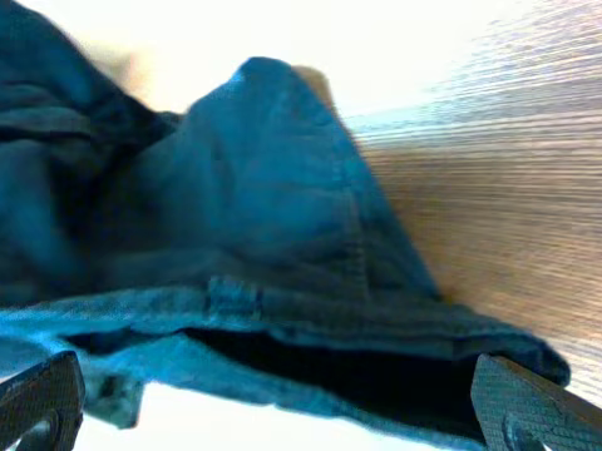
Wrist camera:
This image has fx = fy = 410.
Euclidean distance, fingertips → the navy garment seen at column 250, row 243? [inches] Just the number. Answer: 6.9
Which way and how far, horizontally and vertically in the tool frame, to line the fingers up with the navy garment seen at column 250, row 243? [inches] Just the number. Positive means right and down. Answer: -1.0, 2.0
